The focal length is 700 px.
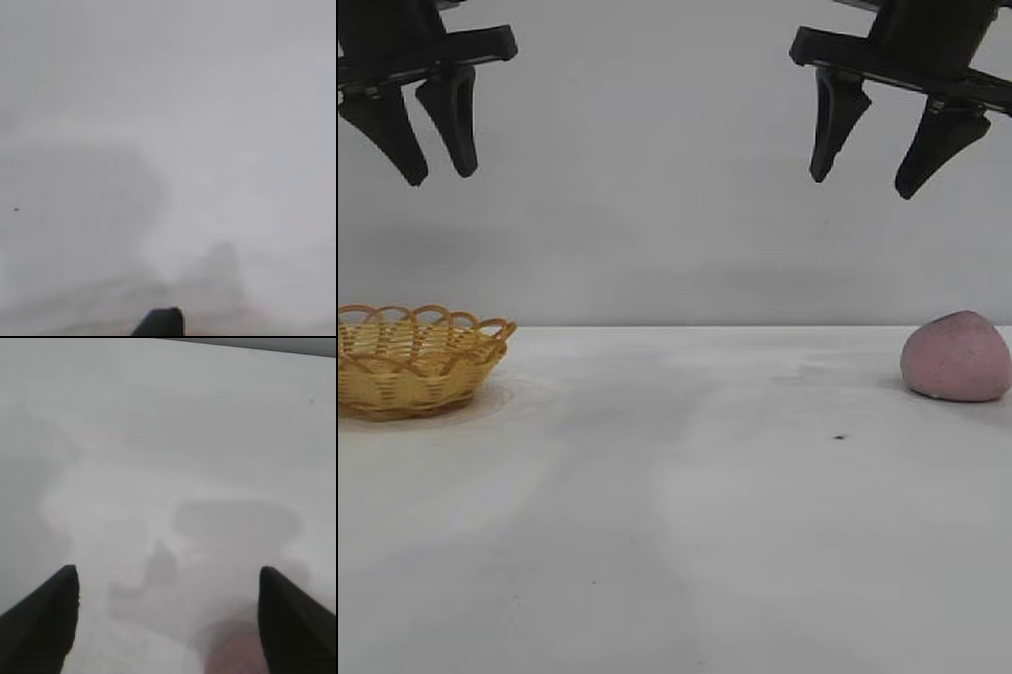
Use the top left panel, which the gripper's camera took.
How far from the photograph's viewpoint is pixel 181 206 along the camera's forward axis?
0.266 m

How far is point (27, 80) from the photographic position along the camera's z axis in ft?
0.920

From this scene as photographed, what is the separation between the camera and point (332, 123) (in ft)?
0.910

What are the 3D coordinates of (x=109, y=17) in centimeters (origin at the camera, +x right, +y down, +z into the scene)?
(-2.2, -5.9, 28.5)

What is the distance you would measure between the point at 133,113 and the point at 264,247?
73 millimetres

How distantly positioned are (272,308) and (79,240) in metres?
0.076

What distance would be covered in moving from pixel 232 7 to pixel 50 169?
0.097 meters

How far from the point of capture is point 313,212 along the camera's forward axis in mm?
265

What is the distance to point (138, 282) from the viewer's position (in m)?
0.260

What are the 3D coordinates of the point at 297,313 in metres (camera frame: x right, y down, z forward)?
(0.048, 0.055, 0.258)

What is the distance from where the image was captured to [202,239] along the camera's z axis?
26.3 cm

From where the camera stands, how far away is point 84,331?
0.256 meters

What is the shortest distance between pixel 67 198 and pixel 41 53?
0.057 metres

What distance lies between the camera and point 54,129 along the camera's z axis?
277 mm

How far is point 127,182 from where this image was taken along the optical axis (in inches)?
10.75

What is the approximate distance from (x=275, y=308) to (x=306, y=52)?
104 mm

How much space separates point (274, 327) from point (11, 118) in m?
0.126

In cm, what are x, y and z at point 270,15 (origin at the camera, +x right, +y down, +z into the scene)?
(4.2, -6.2, 28.7)
